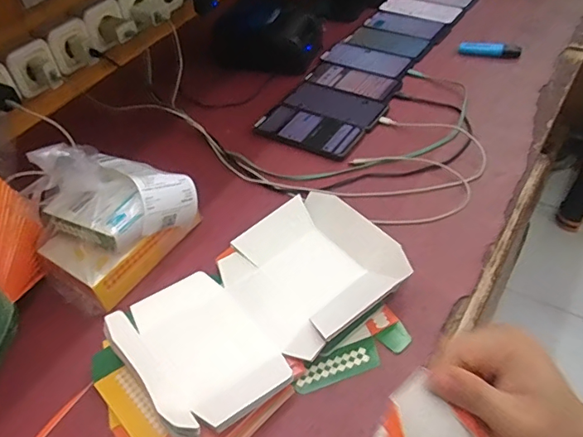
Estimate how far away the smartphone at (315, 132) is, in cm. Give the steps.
Opposite edges: (262, 117), (355, 145)
Real size parallel to the image plane ≈ 15.5 cm
Size in pixels = √((355 - 262)² + (145 - 117)²) = 97 px
Focal length ≈ 490 px
Distance from the camera = focal length · real size / size in pixels = 490 · 15.5 / 97 = 78.3 cm
